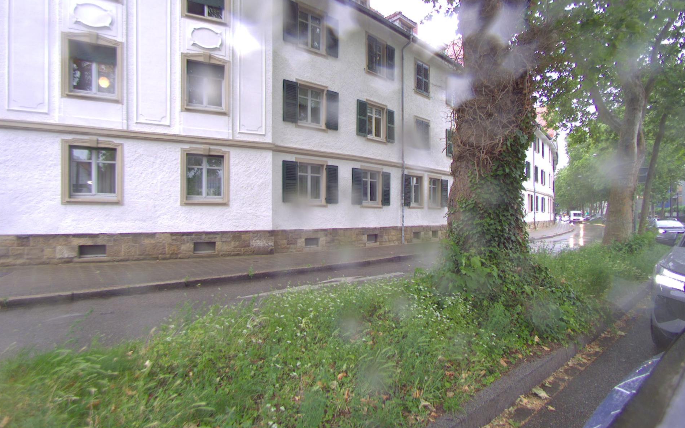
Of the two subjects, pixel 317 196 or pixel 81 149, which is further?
pixel 317 196

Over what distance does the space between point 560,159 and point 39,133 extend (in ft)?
211

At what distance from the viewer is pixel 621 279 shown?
18.5 ft

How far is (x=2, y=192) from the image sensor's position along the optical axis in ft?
31.7

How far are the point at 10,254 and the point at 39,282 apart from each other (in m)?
3.21

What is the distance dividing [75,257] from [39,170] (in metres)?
2.53

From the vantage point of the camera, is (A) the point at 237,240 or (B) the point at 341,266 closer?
(B) the point at 341,266

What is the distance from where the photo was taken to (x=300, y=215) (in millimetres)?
13811

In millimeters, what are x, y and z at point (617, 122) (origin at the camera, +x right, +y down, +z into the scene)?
(8642, -2767, 11322)

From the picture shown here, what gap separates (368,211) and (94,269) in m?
10.4

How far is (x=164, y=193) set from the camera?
37.3 ft

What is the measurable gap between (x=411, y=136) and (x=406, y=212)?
12.4 feet

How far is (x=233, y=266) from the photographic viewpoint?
1006 centimetres

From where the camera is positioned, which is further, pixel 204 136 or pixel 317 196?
pixel 317 196

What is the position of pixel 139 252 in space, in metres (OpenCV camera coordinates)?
(-6.25, 1.13, 10.97)

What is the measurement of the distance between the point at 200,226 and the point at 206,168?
6.29ft

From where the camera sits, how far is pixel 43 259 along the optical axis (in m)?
9.96

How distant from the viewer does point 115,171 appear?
10.9 meters

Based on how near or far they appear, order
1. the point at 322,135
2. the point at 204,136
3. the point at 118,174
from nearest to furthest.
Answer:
the point at 118,174, the point at 204,136, the point at 322,135

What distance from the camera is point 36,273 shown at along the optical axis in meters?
8.74

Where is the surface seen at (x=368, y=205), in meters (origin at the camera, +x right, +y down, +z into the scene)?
(1.20, -0.36, 16.10)

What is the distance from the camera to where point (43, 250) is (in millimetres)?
9979

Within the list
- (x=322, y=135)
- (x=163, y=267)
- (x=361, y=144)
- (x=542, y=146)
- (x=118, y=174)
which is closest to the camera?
(x=163, y=267)
